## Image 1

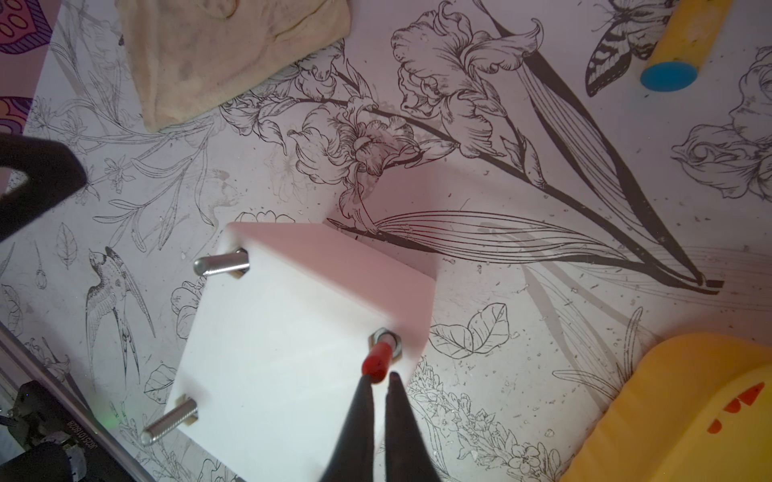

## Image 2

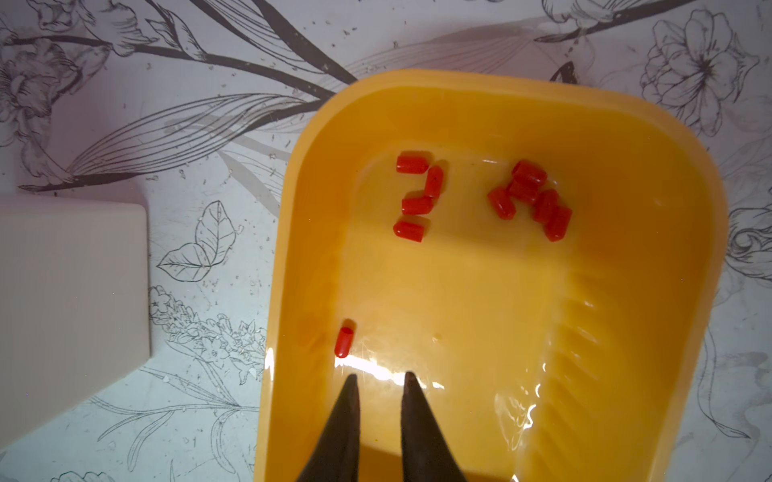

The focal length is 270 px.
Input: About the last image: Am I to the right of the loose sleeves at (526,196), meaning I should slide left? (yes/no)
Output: no
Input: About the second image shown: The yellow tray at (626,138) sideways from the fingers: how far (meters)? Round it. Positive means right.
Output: 0.09
